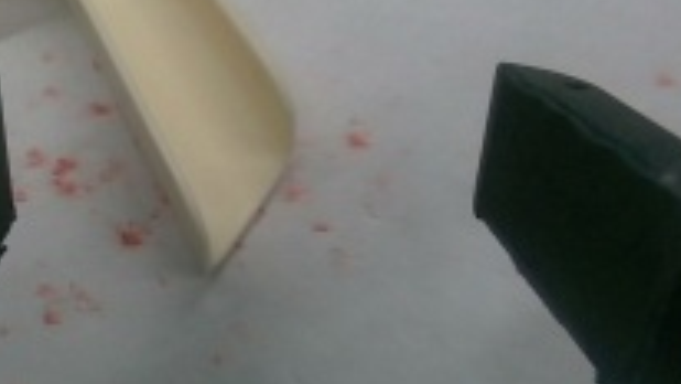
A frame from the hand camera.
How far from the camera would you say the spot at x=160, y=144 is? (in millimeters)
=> 148
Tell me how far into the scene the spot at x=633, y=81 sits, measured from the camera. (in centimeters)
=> 17.7
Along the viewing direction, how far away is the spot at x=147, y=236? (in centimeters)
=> 14.4
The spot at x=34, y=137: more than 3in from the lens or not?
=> yep
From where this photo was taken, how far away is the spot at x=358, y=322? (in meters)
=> 0.143
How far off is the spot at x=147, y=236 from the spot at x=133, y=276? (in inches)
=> 0.3
